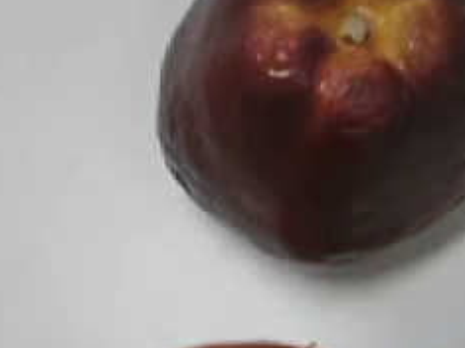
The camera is 24.2 centimetres above the table.
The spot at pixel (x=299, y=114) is 7.3 centimetres above the table.
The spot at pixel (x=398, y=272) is 0.0 centimetres above the table.
